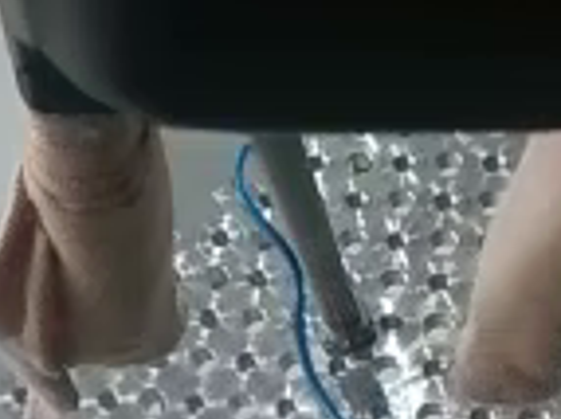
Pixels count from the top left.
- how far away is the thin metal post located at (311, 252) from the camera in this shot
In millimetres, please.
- 308 millimetres.
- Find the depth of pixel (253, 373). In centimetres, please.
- 35.2 centimetres.
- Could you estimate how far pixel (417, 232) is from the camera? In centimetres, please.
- 36.4 centimetres.
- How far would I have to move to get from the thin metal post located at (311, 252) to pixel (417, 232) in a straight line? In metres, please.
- 0.065 metres.
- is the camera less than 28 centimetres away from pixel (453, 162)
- No.
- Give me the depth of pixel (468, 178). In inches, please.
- 14.6 inches.
